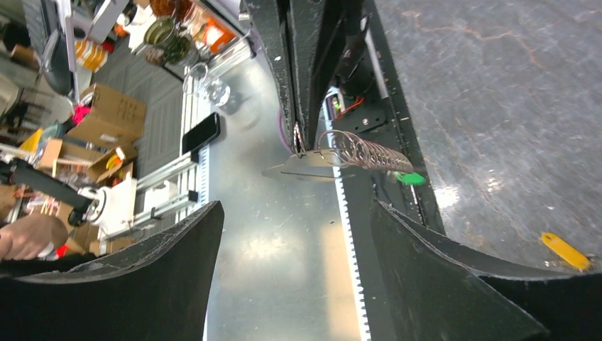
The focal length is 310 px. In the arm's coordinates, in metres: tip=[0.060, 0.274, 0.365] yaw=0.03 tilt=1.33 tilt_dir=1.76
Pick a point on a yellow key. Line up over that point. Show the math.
Yellow key: pixel (554, 243)
Going straight down, the gripper lands at: (438, 265)
Error right in the picture ≈ 0.133 m
Error up in the picture ≈ 0.015 m
Picture right, in the arm's axes = (cos(yaw), sin(yaw)) = (cos(0.03), sin(0.03)) = (1.000, 0.030)
Picture up, in the arm's axes = (-sin(yaw), cos(yaw)) = (-0.030, 1.000)
Move = error right * picture right + error up * picture up = 0.133 * (1.000, 0.030) + 0.015 * (-0.030, 1.000) = (0.133, 0.019) m
Target = tip + move = (0.060, 0.274) + (0.133, 0.019) = (0.193, 0.293) m
Distance to move = sqrt(0.133^2 + 0.019^2) = 0.134 m
Lined up before the move (within 0.02 m)? 0.134 >= 0.02, so no
